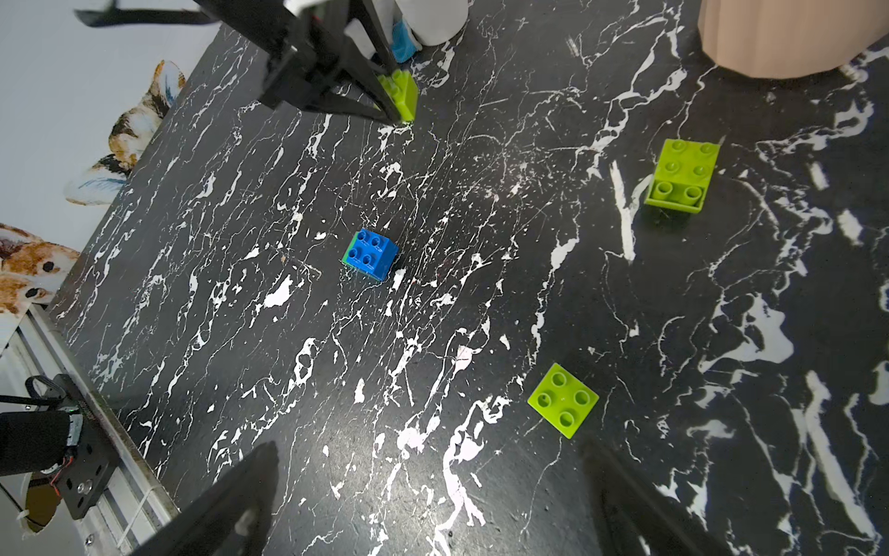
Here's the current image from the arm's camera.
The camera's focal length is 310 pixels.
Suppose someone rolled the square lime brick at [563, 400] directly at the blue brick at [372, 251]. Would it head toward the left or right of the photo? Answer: left
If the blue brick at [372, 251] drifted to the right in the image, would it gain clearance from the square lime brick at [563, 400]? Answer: no
